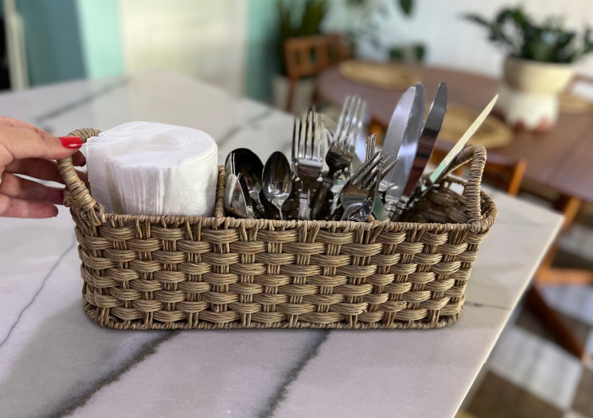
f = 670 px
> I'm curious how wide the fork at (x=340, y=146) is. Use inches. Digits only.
0.9
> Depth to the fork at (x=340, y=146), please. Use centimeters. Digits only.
65.1
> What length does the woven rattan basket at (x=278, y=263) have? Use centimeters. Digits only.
33.9
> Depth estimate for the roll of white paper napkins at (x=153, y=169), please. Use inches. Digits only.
20.8
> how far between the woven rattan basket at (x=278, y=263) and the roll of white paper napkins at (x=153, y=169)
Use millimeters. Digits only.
130
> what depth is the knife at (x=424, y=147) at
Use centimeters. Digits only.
62.1
